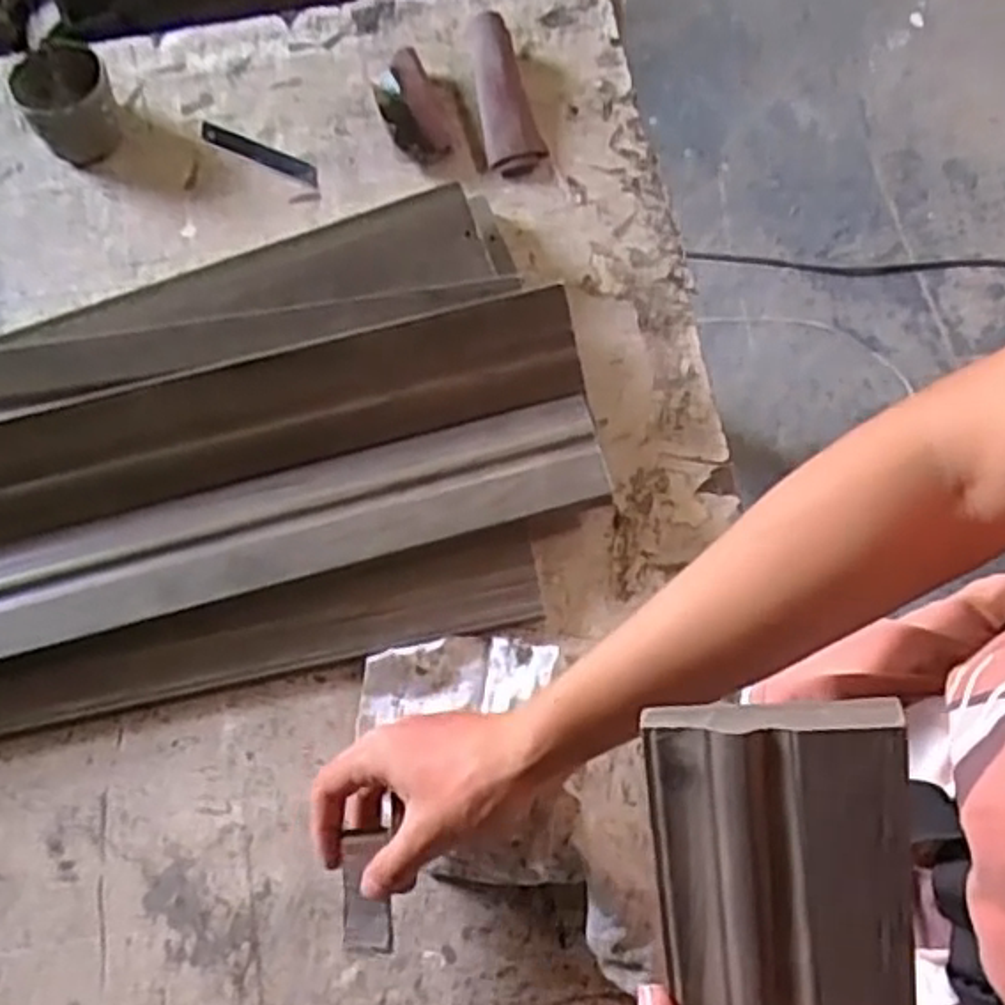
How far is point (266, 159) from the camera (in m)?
0.722
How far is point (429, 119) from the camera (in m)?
0.702
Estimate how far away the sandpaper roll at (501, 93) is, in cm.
73.9
